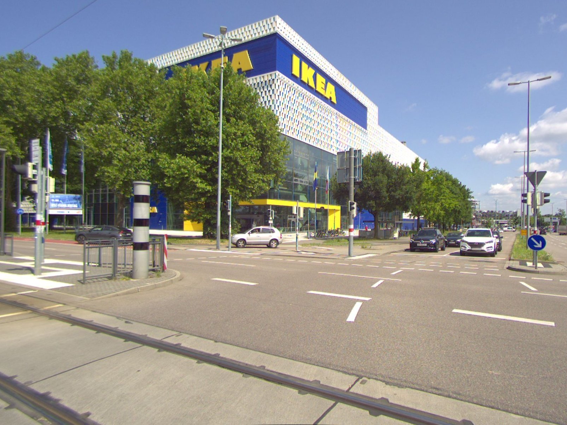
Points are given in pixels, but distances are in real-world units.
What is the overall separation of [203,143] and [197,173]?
267 centimetres

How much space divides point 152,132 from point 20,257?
27.2 meters

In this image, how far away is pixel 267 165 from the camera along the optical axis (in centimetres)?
3718

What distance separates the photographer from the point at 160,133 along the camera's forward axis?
131 feet

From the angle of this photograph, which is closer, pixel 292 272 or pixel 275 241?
pixel 292 272

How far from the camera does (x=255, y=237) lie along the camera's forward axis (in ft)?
91.8

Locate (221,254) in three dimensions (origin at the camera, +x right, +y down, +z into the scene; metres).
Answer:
(-3.09, 2.01, 17.52)

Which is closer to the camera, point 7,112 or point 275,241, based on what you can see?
point 275,241

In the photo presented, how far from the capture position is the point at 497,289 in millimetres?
8182

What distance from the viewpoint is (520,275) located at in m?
10.8

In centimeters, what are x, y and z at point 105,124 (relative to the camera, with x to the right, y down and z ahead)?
(-1730, -818, 3467)

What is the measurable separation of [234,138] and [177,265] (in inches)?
851

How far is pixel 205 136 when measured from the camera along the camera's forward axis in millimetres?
31140

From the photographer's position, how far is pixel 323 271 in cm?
1116

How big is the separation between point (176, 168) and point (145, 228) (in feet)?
73.7

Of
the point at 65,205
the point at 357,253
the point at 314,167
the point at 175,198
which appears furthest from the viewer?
the point at 314,167

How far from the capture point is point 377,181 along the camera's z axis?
39.5 metres

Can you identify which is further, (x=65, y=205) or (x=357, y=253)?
(x=65, y=205)

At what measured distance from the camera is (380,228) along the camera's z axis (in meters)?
49.9

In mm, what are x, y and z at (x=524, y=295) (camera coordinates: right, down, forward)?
(5321, 1755, 7488)

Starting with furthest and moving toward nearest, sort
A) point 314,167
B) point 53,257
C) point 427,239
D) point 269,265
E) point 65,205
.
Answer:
point 314,167 → point 65,205 → point 427,239 → point 53,257 → point 269,265

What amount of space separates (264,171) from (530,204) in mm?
25463

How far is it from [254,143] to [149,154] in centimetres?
1299
